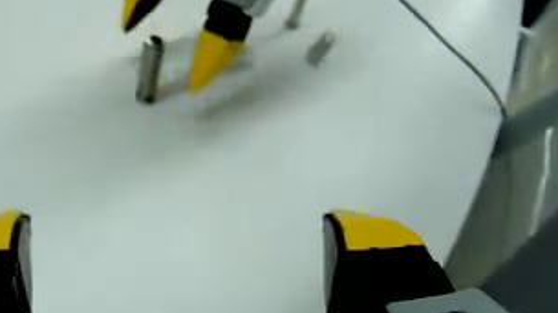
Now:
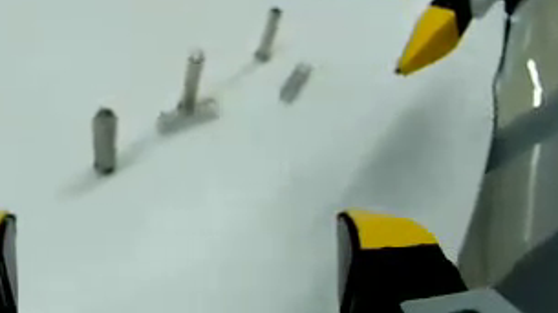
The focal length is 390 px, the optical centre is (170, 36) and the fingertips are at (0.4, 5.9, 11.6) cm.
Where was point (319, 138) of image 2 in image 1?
[341, 97]
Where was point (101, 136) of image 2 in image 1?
[146, 63]
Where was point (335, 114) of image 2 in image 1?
[357, 82]
